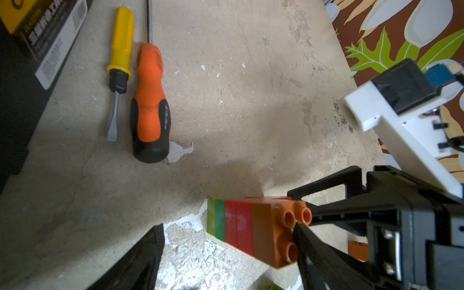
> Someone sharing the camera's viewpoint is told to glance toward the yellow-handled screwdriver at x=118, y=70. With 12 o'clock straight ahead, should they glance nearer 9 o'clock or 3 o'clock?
9 o'clock
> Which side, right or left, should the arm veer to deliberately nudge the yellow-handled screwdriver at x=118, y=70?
left
